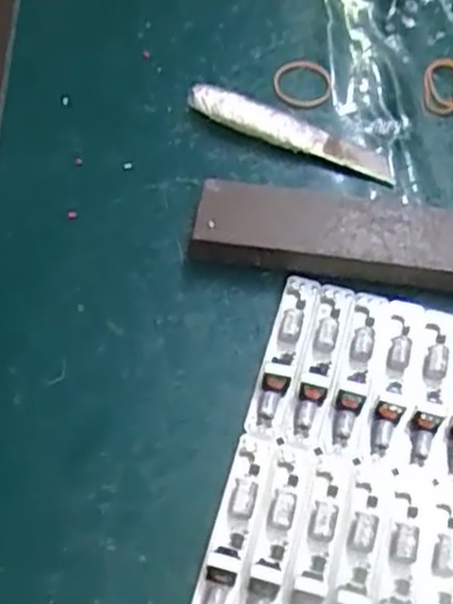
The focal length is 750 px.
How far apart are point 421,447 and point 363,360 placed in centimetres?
4.1

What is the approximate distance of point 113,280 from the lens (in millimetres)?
323

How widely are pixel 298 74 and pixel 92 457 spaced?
21.6 centimetres

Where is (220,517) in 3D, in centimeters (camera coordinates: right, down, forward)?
(-0.2, 7.7, 26.8)

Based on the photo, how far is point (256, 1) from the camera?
40.3cm

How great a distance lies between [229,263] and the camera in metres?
0.321

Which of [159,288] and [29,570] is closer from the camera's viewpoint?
[29,570]

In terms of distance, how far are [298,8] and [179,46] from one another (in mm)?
71

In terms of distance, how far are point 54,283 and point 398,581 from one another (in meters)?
0.181

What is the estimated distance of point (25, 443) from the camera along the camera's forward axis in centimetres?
28.4

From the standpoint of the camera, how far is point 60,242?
1.097 ft

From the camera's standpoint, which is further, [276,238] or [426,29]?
[426,29]

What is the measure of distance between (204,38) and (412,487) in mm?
246

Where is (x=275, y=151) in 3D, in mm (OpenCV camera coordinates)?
(23, -71, 355)

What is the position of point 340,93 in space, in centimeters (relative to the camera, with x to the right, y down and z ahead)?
(5.6, -10.2, 37.3)

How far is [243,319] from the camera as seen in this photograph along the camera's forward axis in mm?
313

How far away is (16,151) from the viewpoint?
0.382 meters

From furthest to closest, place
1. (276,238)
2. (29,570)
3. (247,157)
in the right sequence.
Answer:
1. (247,157)
2. (276,238)
3. (29,570)

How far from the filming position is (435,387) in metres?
0.291

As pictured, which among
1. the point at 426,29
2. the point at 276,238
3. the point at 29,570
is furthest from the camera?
the point at 426,29

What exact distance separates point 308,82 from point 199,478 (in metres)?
0.207

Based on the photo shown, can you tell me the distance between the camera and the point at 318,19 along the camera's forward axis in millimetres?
405

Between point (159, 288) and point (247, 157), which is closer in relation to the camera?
point (159, 288)
